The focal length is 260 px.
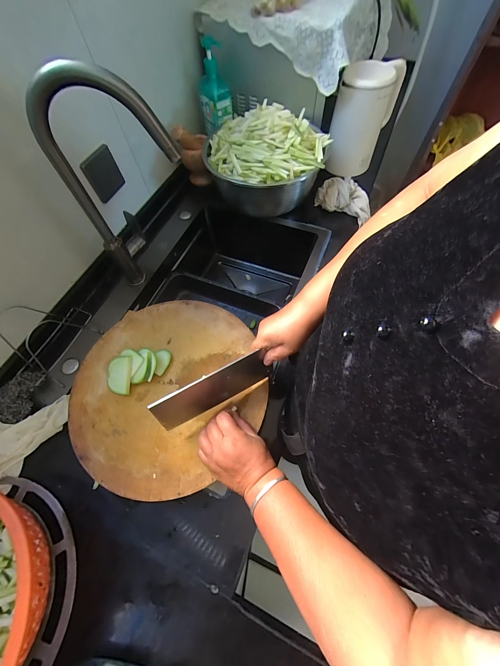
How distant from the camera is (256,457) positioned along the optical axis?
356 mm

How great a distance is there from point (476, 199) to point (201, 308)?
1.450ft

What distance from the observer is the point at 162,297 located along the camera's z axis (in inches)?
29.03

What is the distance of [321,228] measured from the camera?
68.2 centimetres

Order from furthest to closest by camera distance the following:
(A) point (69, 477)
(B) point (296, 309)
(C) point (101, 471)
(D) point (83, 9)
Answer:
(D) point (83, 9) → (A) point (69, 477) → (C) point (101, 471) → (B) point (296, 309)

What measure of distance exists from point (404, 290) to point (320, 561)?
268mm

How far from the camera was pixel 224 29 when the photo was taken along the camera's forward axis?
0.514 metres

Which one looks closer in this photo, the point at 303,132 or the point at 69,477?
the point at 69,477

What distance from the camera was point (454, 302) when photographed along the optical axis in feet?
0.495

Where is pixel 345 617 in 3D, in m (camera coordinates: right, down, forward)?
(0.081, 0.240, 0.216)

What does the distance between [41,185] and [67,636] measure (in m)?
0.705

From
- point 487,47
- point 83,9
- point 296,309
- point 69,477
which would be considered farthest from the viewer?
point 487,47

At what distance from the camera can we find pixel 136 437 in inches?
16.62

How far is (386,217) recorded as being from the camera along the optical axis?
327 mm

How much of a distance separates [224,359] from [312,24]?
647mm

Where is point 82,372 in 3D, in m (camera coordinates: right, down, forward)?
(-0.313, 0.074, 0.478)

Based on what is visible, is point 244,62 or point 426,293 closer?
point 426,293

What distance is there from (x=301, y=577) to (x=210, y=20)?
0.922 meters

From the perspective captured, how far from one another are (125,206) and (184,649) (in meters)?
0.852

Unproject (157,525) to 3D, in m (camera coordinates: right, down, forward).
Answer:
(-0.152, 0.315, 0.419)

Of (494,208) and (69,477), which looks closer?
(494,208)

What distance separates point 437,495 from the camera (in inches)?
4.92

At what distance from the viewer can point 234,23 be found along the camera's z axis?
1.641ft
